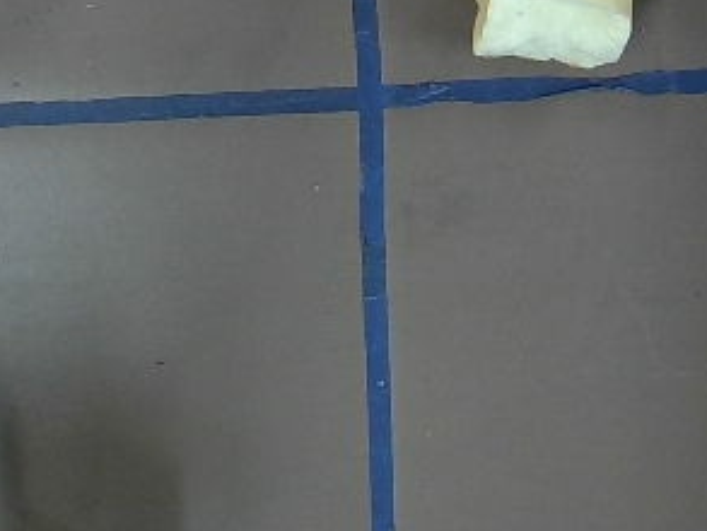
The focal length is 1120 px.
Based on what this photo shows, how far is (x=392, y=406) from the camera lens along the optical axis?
19.10 inches

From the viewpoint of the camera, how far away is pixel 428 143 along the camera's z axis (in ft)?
1.525

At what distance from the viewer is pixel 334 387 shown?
482 mm

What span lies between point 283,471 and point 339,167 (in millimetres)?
134

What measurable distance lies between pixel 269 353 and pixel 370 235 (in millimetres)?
66

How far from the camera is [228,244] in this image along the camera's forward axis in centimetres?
46.9

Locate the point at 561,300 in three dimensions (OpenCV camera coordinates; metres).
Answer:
(0.086, 0.014, 0.480)

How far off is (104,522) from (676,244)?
0.888ft

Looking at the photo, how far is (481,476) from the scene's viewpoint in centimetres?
49.3

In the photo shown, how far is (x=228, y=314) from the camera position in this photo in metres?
0.474

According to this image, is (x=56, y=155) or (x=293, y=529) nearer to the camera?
(x=56, y=155)

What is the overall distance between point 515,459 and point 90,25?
0.256m

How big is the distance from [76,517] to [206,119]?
18.3cm

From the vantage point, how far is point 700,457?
495 mm

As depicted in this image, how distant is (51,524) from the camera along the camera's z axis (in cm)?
48.8

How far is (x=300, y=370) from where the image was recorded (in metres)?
0.480

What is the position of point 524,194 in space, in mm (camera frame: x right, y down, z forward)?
(71, -30, 471)

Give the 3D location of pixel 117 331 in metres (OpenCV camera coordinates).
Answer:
(-0.101, 0.028, 0.474)

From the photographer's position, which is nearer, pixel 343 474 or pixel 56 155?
pixel 56 155

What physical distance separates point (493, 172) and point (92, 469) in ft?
0.699
